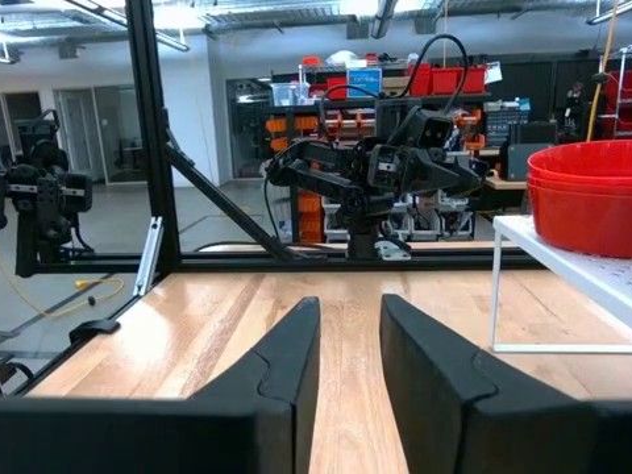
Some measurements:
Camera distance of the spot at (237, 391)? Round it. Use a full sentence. The spot at (237, 391) has a depth from the camera of 6 cm.
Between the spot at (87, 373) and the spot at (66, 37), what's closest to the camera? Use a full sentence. Between the spot at (87, 373) and the spot at (66, 37), the one closer to the camera is the spot at (87, 373).
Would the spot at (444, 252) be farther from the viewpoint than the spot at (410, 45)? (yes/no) No
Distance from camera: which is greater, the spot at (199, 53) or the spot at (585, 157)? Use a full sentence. Between the spot at (199, 53) and the spot at (585, 157), the one lying at greater depth is the spot at (199, 53).
